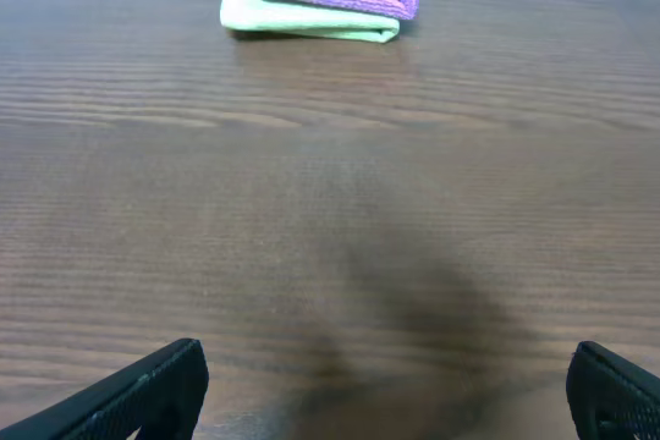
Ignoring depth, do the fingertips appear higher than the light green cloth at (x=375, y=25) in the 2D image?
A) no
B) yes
A)

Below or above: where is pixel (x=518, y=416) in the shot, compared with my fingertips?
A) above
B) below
B)

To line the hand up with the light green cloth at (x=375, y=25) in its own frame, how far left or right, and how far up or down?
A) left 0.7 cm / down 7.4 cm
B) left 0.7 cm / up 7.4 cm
B)

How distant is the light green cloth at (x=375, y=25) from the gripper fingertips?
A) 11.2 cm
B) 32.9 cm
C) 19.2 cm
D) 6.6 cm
B)

